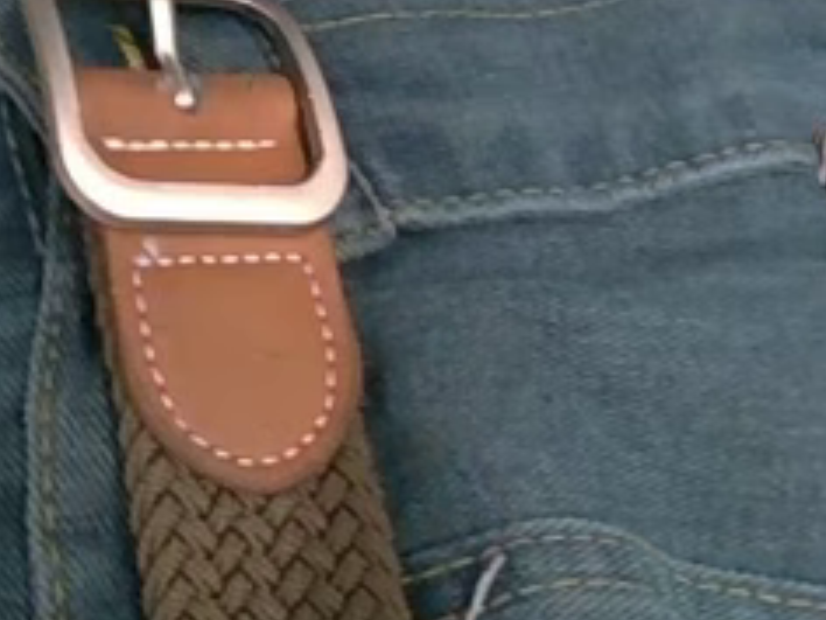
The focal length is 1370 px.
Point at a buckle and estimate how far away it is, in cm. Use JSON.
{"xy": [113, 197], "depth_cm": 14.5}
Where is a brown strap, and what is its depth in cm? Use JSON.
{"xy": [264, 530], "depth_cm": 13.3}
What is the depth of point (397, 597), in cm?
13.2
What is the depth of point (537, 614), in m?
0.141
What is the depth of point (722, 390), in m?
0.170
